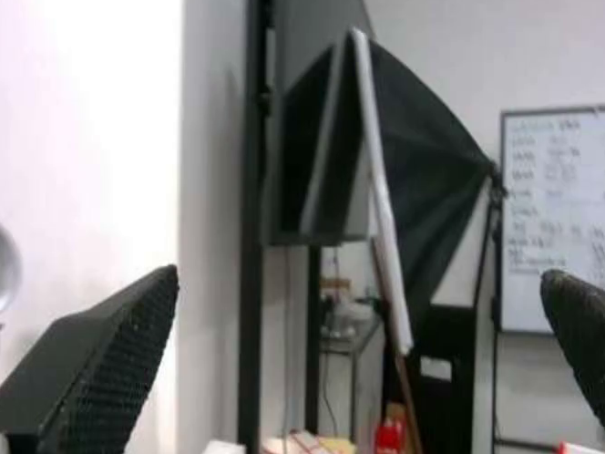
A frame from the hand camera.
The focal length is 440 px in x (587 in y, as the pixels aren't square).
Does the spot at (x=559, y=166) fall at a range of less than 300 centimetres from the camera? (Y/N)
Y.
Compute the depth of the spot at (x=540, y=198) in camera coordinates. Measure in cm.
210.8 centimetres.
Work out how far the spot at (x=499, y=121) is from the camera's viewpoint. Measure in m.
2.364 metres.
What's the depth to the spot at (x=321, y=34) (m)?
0.906 metres.
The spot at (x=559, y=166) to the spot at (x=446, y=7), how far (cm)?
91.1 centimetres.
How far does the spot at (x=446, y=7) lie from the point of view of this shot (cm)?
247.2 centimetres.
